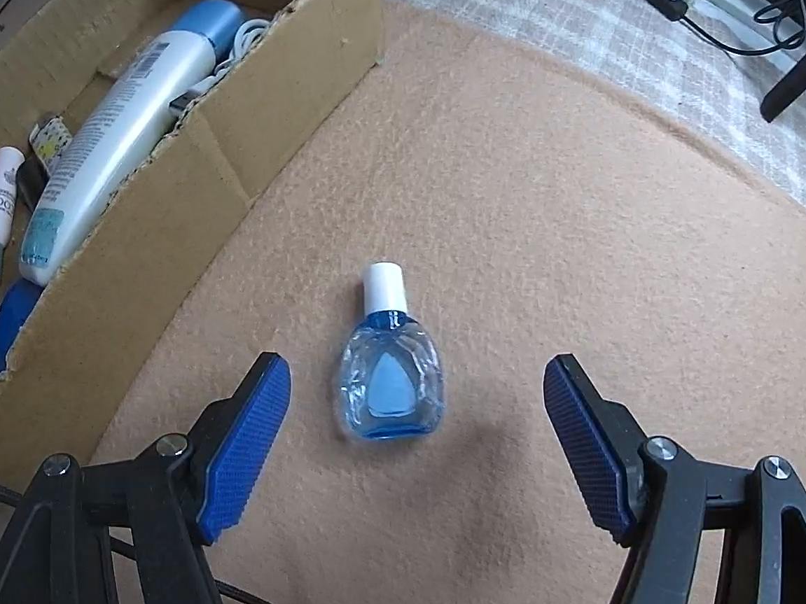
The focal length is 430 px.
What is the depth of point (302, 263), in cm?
15.2
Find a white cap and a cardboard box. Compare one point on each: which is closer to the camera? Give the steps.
White cap: pixel (384, 289), depth ≈ 13.6 cm
Cardboard box: pixel (99, 317), depth ≈ 9.8 cm
Comparison: 9.8 < 13.6
Answer: cardboard box
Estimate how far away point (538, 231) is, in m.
0.159
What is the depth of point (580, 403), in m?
0.088
